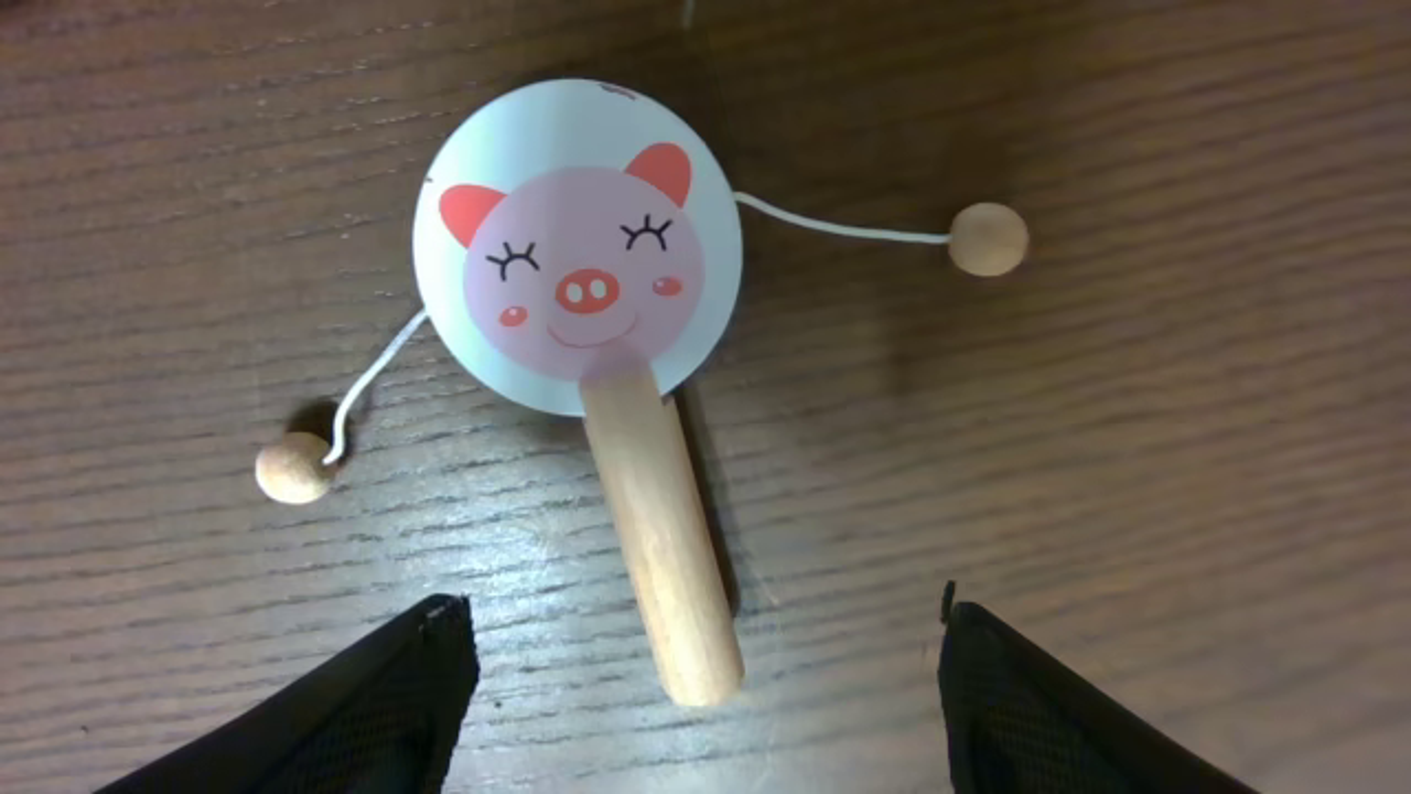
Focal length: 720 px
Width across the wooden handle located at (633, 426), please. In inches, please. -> 0.6 inches
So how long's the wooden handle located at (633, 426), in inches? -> 2.3 inches
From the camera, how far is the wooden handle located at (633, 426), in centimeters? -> 11.1 centimeters
